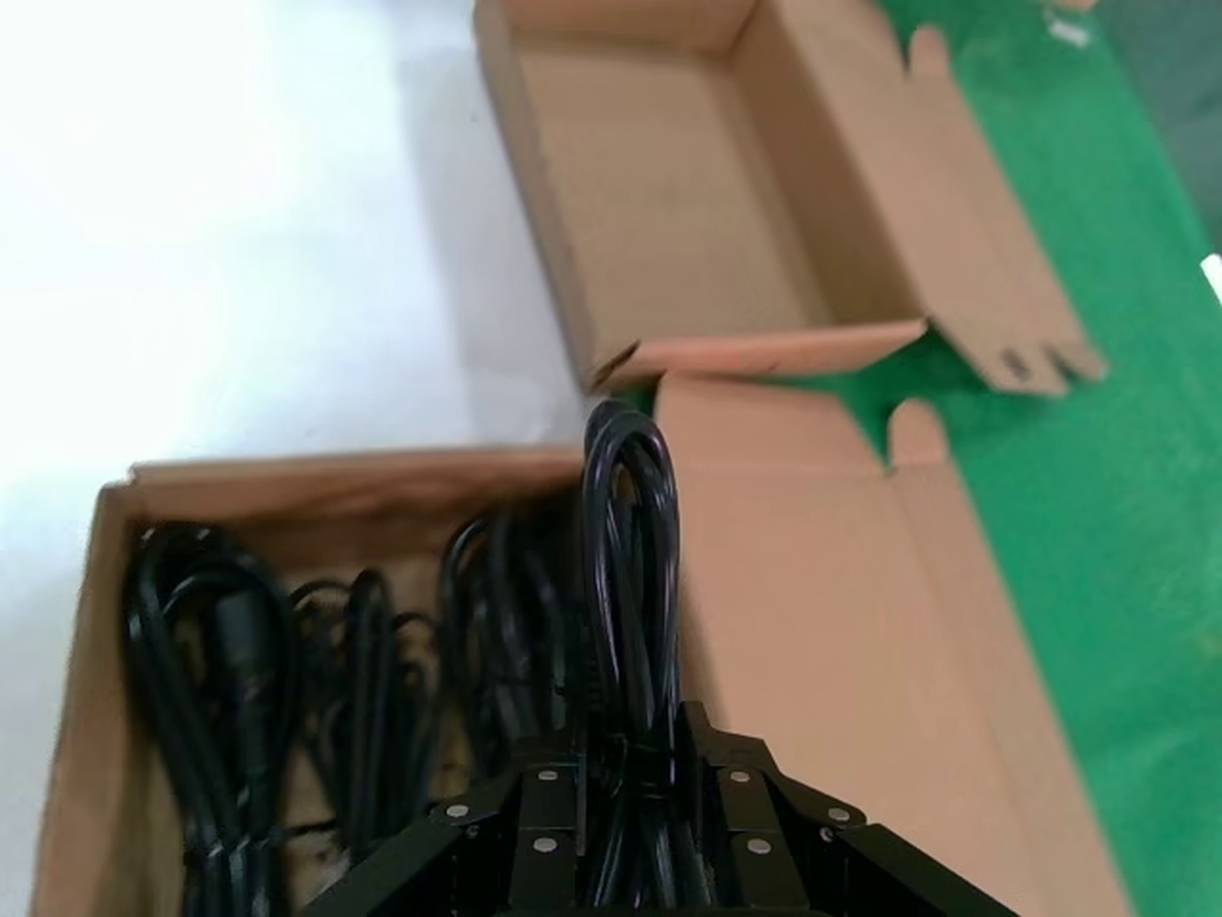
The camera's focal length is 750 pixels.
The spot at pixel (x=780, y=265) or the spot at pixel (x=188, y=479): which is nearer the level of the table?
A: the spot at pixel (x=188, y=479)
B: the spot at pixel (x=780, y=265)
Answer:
B
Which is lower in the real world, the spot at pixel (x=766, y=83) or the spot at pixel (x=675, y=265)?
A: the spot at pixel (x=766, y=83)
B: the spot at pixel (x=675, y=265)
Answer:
B
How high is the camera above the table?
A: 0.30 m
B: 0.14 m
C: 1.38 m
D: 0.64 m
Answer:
A
